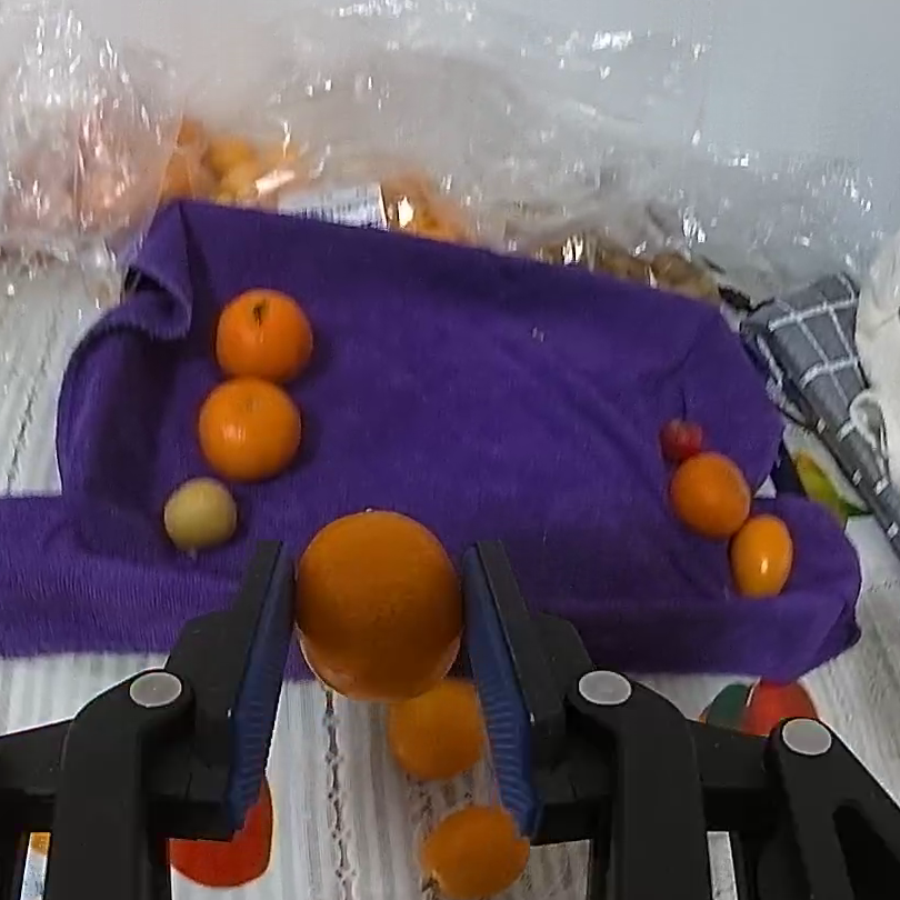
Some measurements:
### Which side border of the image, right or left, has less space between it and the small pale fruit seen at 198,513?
left

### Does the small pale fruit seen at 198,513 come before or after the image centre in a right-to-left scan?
after

